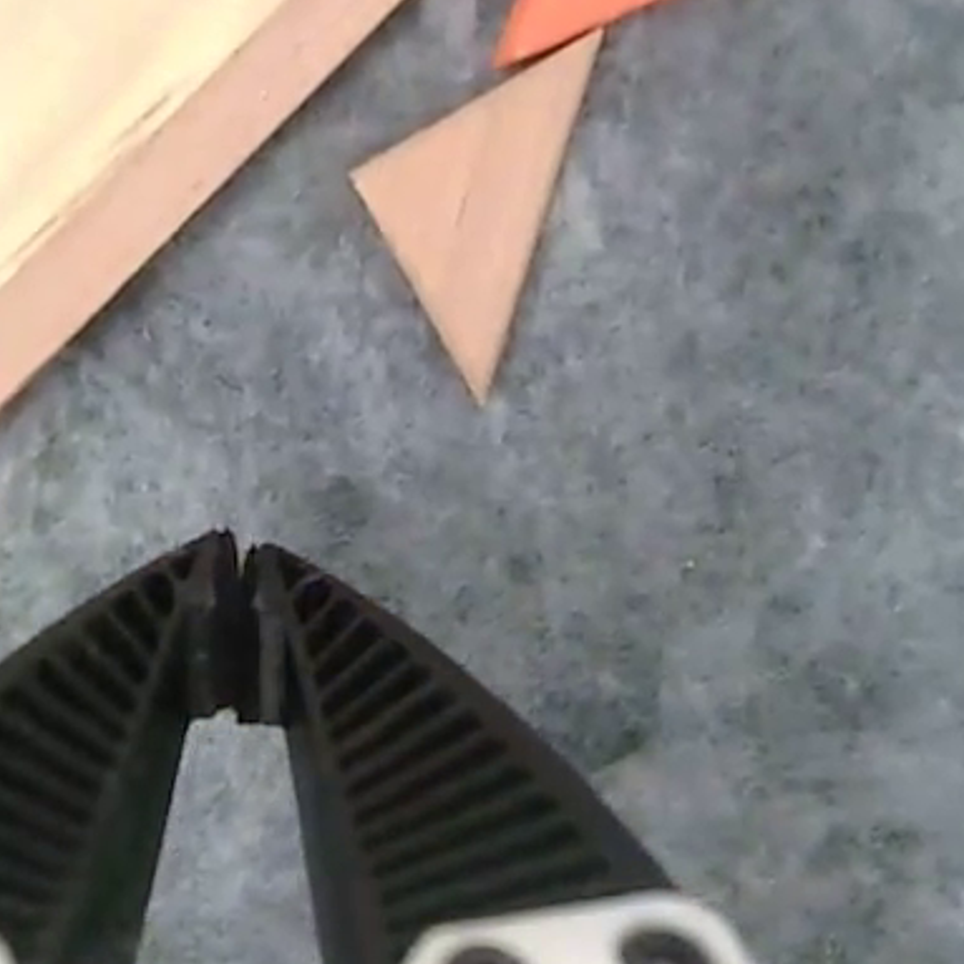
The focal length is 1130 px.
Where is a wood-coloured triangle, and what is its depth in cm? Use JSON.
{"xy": [489, 205], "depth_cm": 14.1}
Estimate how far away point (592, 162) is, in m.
0.150
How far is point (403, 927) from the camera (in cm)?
7.9
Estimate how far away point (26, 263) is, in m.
0.137
